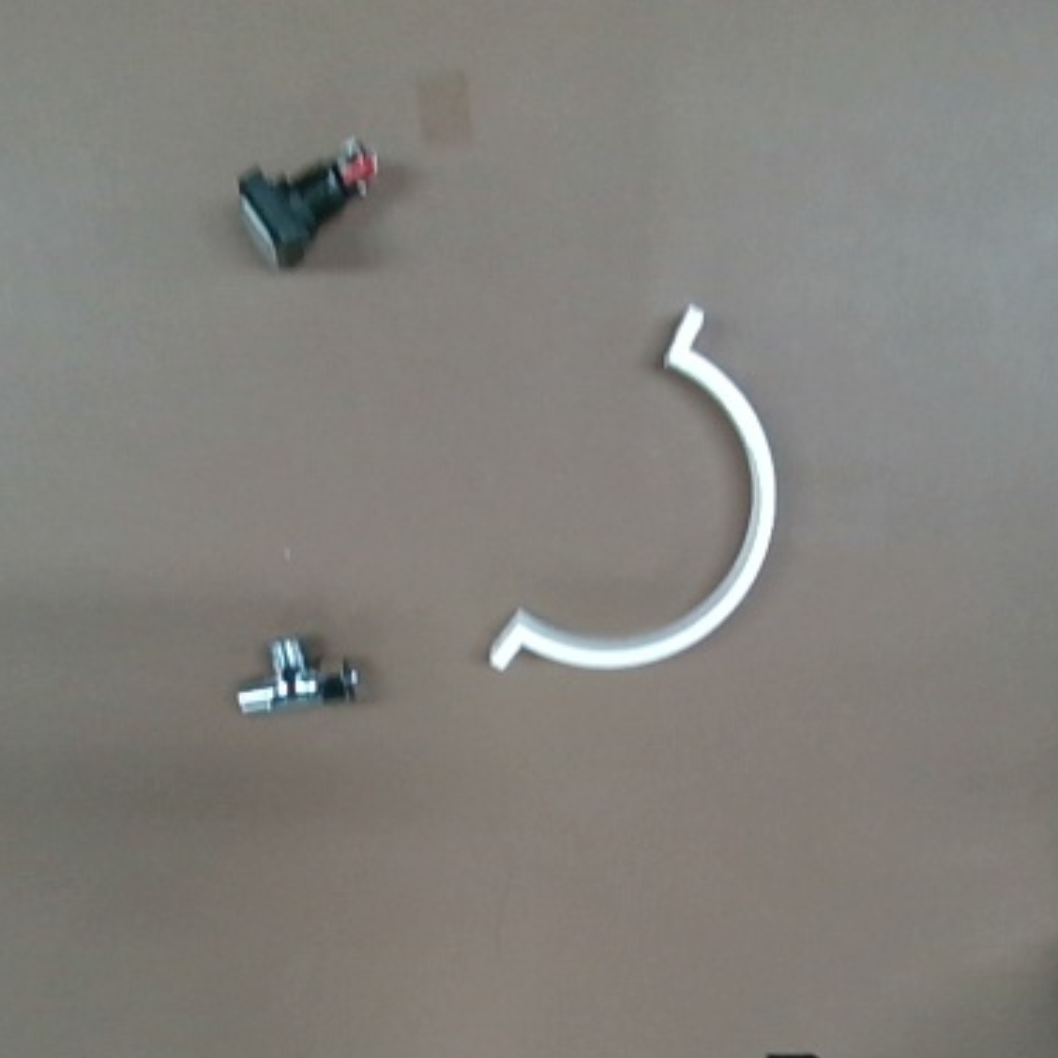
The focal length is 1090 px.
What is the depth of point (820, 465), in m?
0.540
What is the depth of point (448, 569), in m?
0.556
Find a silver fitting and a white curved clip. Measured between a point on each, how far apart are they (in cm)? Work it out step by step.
Silver fitting: pixel (299, 682), depth ≈ 55.8 cm
White curved clip: pixel (524, 634), depth ≈ 54.9 cm
Offset in the image plane ≈ 11.7 cm
Depth offset = 55.8 - 54.9 = 0.9 cm
Straight-line distance = √(offset in the image plane² + depth offset²) = √(11.7² + 0.9²) = 11.7 cm
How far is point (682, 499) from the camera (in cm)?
54.5
